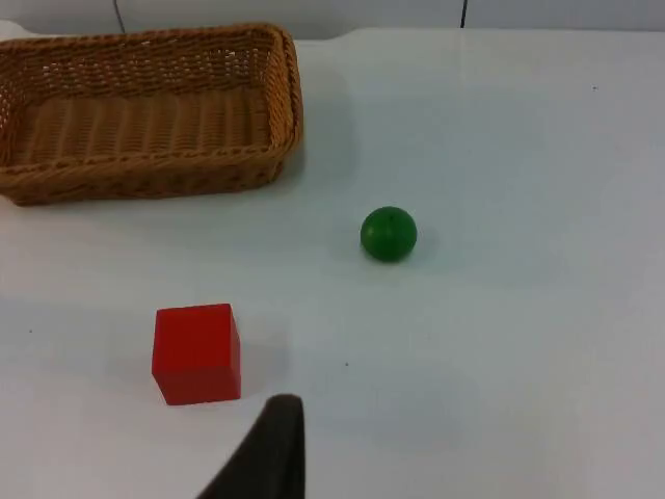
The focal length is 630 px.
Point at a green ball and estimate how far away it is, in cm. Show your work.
Location: (389, 233)
Opposite edges: (360, 234), (417, 234)
Span in the image = 417 - 360 = 57 px
Physical span ~ 4.5 cm
Distance = focal length * physical span / span in the image = 630 * 4.5 / 57 = 49.7 cm
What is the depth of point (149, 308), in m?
0.486
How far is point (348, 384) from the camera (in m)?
0.438
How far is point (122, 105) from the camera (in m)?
0.624
